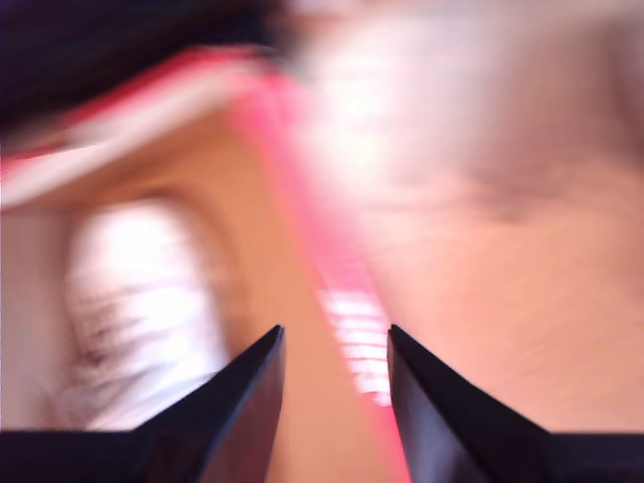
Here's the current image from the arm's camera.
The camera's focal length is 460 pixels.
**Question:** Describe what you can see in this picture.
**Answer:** It's a very blurry view past my two gripper fingers, showing a brownish-orange background with a bright strip running down the middle and pale, indistinct shapes to the left and at the upper right.

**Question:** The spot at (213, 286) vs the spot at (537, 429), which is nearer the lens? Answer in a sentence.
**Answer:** The spot at (537, 429) sits closer.

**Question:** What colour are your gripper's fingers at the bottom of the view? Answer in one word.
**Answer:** Black

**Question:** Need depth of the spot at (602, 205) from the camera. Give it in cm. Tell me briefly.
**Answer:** 29.7 cm from the camera.

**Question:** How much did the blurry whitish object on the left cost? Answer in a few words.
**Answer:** I can't tell its price.

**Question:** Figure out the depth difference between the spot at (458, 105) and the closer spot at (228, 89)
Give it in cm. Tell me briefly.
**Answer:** About 6.4 cm.

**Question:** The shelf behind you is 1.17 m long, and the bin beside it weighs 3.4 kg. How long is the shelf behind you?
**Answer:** The shelf behind me is 1.17 m long.

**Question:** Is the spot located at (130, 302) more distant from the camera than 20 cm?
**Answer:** Yes.

